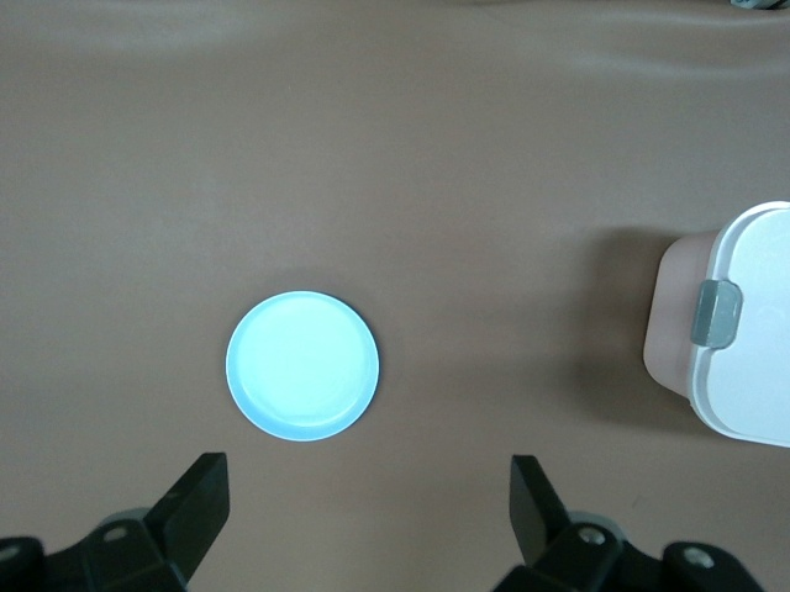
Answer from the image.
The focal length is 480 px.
With respect to the fingers, the blue plate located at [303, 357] is located on the left.
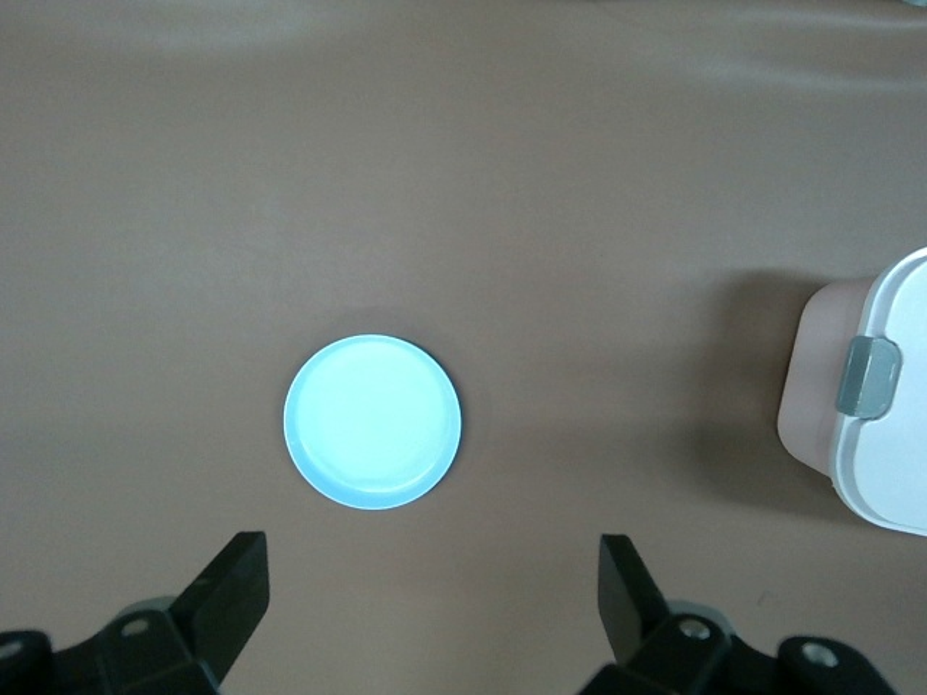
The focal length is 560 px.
With respect to the fingers, the blue plate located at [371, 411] is located on the left.
